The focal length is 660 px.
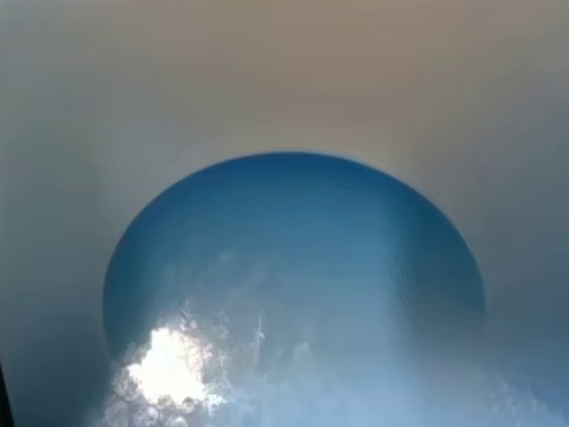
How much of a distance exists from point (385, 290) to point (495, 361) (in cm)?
1.7

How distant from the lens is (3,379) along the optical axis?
0.270ft

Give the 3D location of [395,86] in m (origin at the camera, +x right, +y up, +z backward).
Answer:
(0.011, 0.013, -0.065)

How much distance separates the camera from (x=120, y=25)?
63 mm

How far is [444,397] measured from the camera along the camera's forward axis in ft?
0.265

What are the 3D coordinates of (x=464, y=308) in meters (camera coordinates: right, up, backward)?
(0.021, -0.011, -0.075)

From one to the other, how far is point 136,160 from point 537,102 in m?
0.041

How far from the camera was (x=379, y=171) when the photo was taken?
0.069 metres

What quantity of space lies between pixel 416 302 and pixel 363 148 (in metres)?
0.020

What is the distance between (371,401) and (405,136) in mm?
34

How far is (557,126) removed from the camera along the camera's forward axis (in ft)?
0.216

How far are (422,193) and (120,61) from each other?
0.034 m

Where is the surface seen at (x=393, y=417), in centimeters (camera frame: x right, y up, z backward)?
(1.4, -2.6, -8.2)

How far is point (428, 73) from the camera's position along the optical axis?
64 millimetres

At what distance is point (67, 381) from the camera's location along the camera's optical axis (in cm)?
8.2

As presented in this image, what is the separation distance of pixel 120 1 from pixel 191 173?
0.018 metres

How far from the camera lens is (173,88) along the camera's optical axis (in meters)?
0.066

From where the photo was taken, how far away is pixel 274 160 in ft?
0.226
